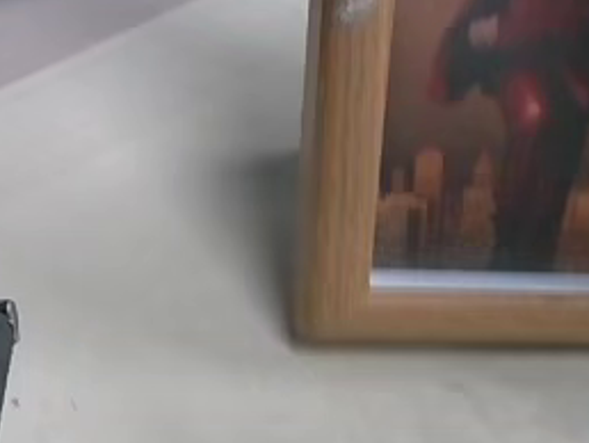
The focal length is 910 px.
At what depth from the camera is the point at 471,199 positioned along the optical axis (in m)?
0.215

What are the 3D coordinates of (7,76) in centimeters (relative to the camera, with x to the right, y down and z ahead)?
(-10.0, -5.1, 31.4)

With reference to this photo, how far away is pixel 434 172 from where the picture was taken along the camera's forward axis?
21.2cm

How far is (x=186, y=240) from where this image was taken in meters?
0.245

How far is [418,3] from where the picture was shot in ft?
0.670

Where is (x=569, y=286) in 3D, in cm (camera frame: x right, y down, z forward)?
(6.6, 1.6, 21.9)

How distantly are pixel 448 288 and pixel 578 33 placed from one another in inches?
2.55

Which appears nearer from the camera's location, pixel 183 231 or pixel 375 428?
pixel 375 428

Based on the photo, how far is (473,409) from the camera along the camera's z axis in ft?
0.685

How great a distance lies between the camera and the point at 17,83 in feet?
1.017

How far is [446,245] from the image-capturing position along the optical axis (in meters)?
0.216

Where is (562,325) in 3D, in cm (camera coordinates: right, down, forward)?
(6.4, 2.5, 21.9)

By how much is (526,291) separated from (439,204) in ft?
0.098

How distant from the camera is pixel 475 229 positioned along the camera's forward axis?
21.6cm

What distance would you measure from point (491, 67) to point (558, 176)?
0.031 m

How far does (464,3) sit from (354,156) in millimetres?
42

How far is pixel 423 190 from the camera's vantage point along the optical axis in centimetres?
21.3

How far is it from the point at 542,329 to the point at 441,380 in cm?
2.7

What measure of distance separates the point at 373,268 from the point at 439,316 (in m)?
0.019
